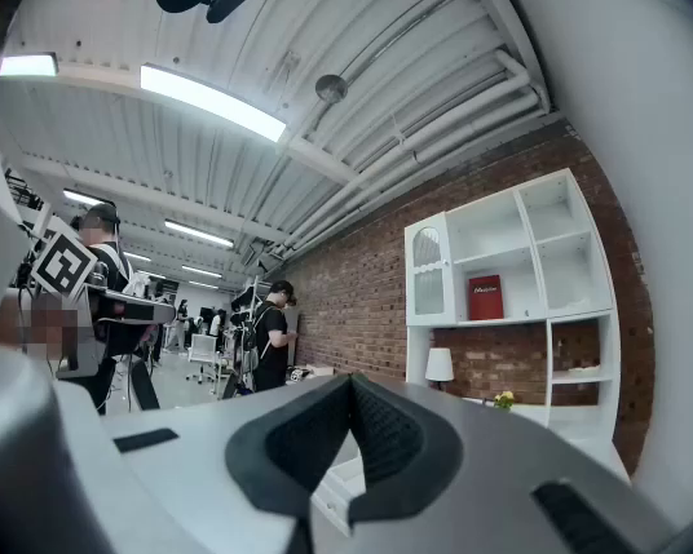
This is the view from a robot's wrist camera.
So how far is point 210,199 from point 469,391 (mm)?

roughly 4006 millimeters

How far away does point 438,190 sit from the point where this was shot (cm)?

roughly 151.1 centimeters

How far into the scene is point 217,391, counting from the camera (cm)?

roughly 267.8 centimeters

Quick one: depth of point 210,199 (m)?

roughly 2.721 meters

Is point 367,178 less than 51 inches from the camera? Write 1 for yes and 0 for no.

0

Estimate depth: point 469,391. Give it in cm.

roughly 96.5 centimeters

